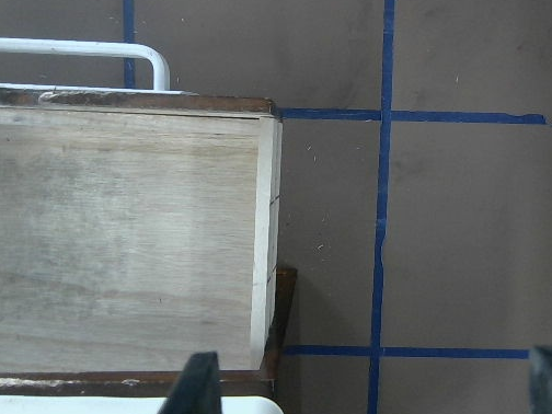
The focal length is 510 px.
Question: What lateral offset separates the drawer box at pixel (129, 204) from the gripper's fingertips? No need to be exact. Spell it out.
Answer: Left: sixteen centimetres.

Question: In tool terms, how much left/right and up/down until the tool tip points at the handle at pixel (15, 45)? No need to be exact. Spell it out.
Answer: Left: twenty-two centimetres, then up: thirteen centimetres.

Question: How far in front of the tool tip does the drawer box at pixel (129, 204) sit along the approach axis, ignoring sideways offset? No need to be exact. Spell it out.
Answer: Twenty-two centimetres.

